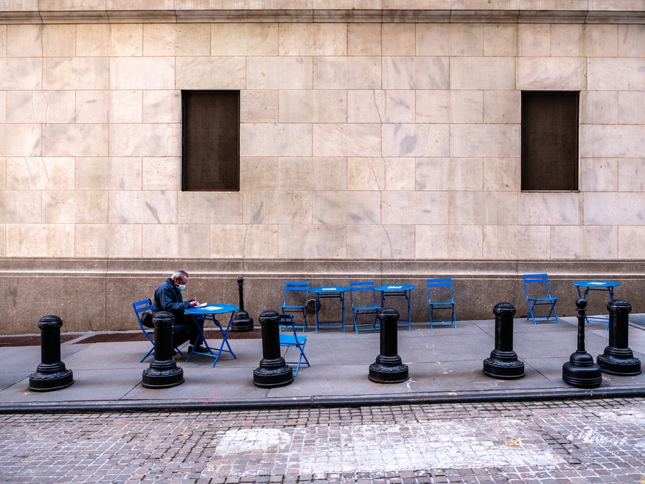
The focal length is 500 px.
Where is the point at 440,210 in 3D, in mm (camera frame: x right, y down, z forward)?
(2547, -676, 10677)

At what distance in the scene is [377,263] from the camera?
10703 mm

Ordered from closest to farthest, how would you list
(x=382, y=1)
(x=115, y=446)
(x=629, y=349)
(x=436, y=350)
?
1. (x=115, y=446)
2. (x=629, y=349)
3. (x=436, y=350)
4. (x=382, y=1)

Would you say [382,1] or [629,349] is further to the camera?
[382,1]

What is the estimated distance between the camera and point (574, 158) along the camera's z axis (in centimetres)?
1074

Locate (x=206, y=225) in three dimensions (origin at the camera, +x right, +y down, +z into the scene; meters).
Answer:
(-2.50, -0.36, 10.79)

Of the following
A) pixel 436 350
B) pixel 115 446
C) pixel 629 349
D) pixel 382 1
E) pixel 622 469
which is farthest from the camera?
pixel 382 1

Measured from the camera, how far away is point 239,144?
10794mm

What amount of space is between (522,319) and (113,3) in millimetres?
10946

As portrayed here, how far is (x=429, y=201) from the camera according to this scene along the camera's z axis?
1068cm

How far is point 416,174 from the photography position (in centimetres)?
1068

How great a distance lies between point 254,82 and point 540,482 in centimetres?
921

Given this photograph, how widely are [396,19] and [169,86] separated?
5.05 meters

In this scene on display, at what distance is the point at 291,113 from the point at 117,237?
4.59 m

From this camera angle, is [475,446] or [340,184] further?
[340,184]

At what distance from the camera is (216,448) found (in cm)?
487

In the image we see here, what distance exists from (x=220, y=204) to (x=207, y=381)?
4762 millimetres

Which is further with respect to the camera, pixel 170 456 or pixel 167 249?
pixel 167 249

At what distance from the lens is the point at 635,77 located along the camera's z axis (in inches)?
416

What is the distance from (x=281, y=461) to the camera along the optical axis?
4.53m

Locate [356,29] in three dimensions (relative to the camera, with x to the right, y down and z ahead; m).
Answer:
(0.73, -4.56, 10.65)

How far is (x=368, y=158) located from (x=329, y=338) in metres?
3.92

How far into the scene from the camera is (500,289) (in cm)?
1058
